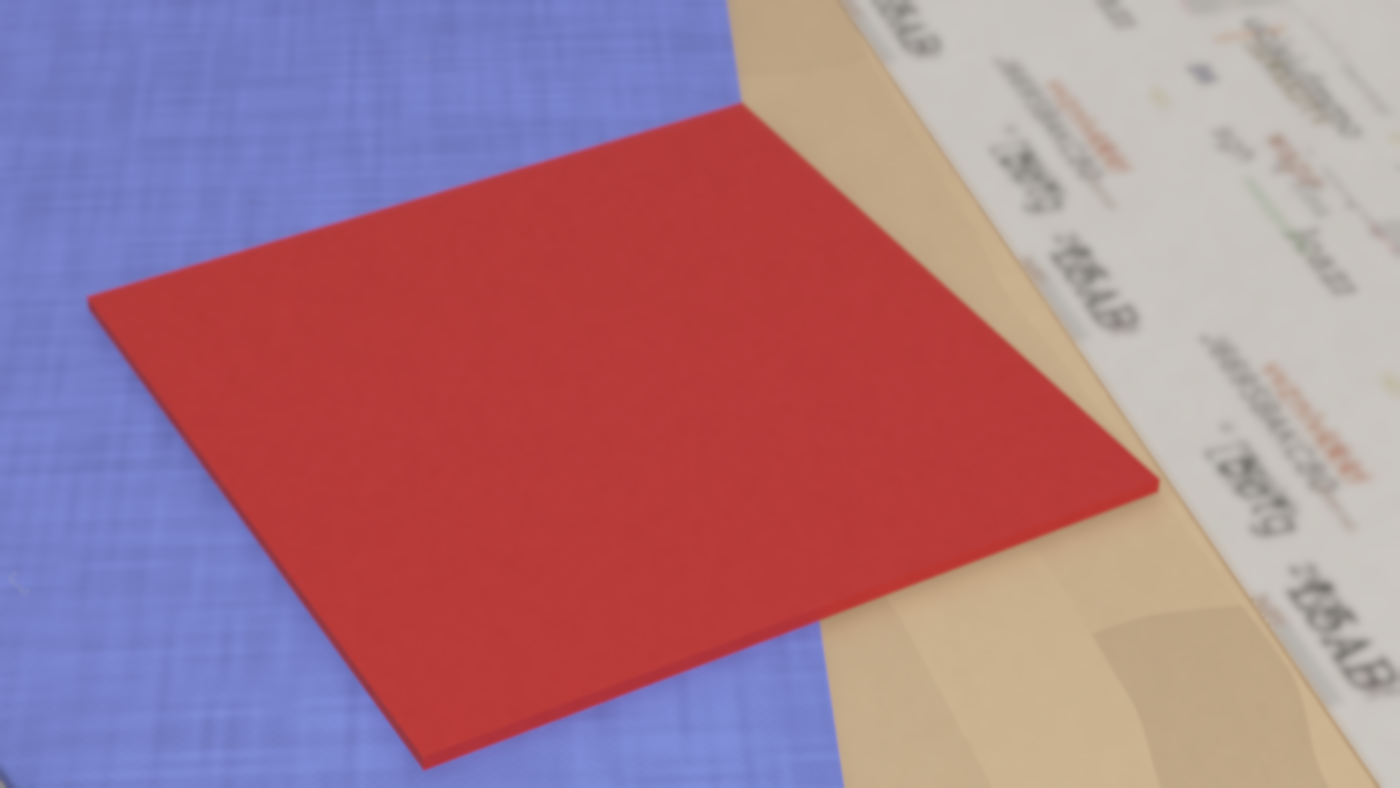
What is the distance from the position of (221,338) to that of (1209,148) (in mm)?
1443

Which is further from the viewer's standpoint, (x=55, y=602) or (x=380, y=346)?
(x=380, y=346)

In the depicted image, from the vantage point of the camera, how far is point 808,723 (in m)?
0.361

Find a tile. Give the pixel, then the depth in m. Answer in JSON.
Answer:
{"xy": [603, 423], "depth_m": 0.402}

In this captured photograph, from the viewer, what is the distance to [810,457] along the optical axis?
0.397 metres

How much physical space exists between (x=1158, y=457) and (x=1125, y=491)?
1.197 meters

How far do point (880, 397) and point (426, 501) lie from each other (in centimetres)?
6.1

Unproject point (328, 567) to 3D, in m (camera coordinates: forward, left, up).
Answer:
(0.379, 0.045, -0.021)

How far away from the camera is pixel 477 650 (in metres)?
0.367

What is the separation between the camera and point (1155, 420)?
63.03 inches

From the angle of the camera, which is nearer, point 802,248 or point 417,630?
point 417,630

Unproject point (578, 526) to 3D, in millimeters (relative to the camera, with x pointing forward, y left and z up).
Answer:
(386, 15, -16)

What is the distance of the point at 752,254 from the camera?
43.3 cm

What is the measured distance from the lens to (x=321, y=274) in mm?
428

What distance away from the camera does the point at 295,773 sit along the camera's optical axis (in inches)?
13.92

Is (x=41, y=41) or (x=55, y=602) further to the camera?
(x=41, y=41)

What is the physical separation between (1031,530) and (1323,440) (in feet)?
4.046

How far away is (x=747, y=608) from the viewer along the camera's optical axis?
374 mm
